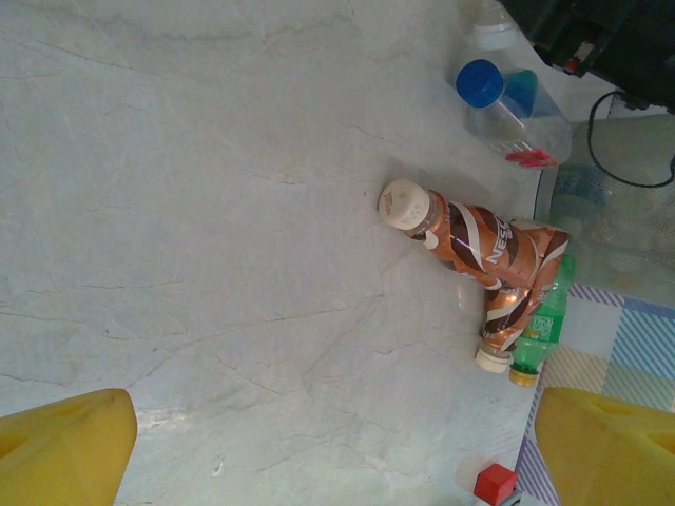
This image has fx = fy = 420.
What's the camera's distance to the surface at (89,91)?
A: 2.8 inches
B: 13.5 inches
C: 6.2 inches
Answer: C
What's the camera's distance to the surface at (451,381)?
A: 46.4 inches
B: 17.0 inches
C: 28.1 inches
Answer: B
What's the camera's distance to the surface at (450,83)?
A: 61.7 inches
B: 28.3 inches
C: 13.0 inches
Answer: C
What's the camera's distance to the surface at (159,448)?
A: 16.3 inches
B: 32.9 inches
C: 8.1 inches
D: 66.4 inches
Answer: C
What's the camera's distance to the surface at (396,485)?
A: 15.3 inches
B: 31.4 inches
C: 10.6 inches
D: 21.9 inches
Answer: A
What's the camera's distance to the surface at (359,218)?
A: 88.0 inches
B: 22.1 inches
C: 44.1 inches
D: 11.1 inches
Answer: D
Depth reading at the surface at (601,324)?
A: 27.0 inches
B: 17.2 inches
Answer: A
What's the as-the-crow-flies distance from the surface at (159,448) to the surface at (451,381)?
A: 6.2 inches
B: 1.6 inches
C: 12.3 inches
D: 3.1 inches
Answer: C
